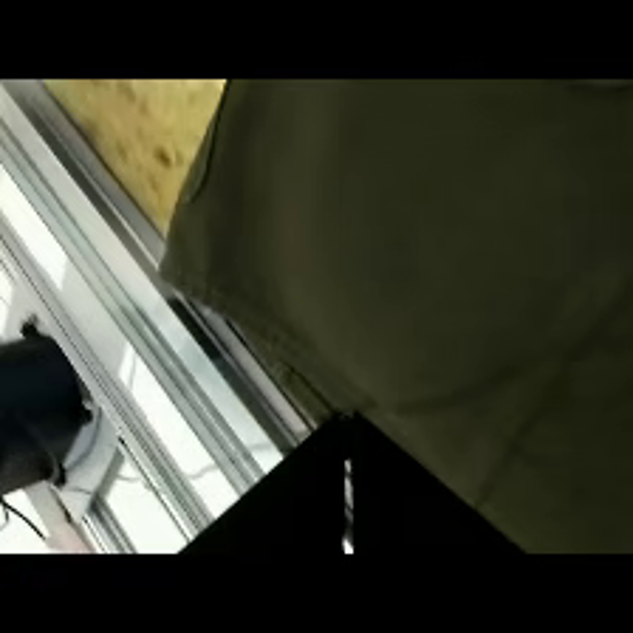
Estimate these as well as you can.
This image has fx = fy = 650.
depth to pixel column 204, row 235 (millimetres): 407
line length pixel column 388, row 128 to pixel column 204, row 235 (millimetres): 143
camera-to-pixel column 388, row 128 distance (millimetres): 308
